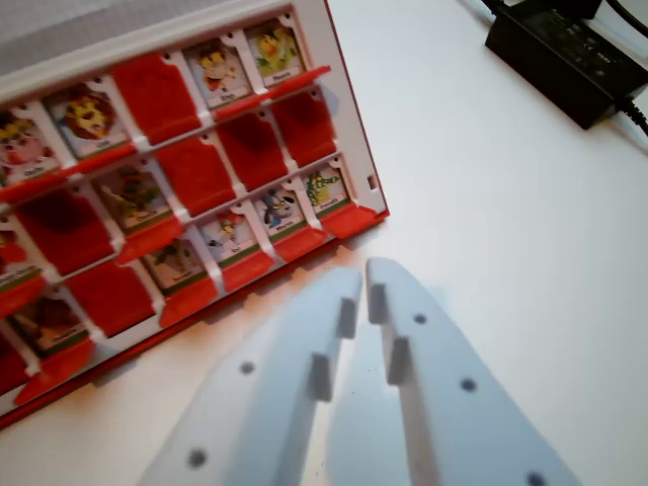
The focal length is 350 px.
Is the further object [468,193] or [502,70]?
[502,70]

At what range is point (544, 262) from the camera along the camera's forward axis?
22.4 centimetres

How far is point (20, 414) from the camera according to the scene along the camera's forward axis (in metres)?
0.175

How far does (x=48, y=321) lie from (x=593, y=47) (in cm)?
39.8

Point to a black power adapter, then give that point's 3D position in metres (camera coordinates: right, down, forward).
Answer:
(562, 51), at (0.176, -0.137, 0.263)

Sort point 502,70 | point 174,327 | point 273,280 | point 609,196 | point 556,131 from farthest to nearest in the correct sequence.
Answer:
point 502,70, point 556,131, point 609,196, point 273,280, point 174,327

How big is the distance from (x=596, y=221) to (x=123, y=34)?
29.4 centimetres

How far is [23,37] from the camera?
13.9cm

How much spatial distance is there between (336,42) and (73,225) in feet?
0.520

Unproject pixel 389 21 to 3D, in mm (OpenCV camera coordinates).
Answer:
(56, -195, 324)

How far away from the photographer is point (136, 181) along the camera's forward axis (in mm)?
170

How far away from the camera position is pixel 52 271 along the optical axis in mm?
163

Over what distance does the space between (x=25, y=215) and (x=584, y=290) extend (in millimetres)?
300

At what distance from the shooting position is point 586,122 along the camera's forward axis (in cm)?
26.7

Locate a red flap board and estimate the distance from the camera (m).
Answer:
[377,192], 0.220 m

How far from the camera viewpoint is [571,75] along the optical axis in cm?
26.1

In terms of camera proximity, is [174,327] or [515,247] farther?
[515,247]

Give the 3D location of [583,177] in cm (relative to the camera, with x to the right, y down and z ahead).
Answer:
(18.3, -4.0, 25.2)

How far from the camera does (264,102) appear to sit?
180mm
